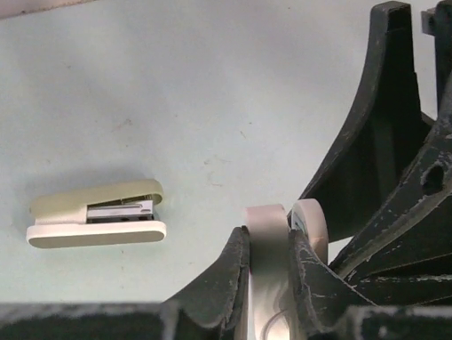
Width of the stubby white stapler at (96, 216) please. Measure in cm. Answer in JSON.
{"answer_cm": 5}
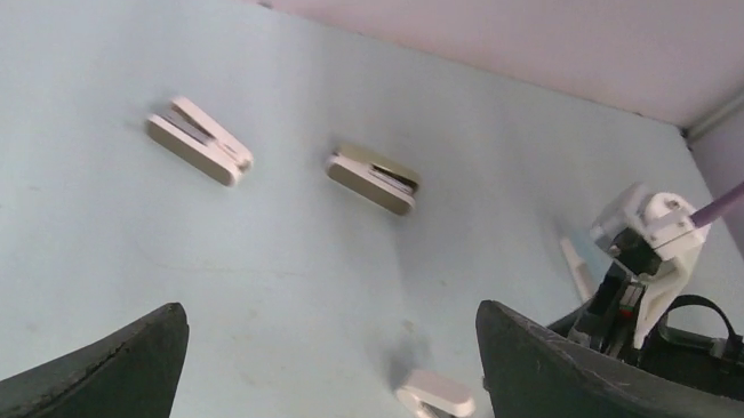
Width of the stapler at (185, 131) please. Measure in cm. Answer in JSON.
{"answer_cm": 5}
